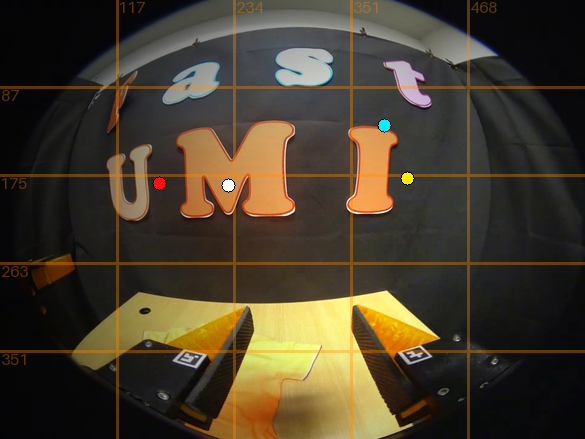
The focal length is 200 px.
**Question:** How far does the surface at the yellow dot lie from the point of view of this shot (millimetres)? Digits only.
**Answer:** 577

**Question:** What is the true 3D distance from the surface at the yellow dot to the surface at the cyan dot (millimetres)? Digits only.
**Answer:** 216

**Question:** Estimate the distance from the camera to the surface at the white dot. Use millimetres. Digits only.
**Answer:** 556

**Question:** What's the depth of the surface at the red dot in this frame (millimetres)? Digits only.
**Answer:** 541

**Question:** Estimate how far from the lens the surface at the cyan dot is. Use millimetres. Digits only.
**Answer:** 520

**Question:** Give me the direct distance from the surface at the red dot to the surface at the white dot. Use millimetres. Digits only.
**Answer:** 257

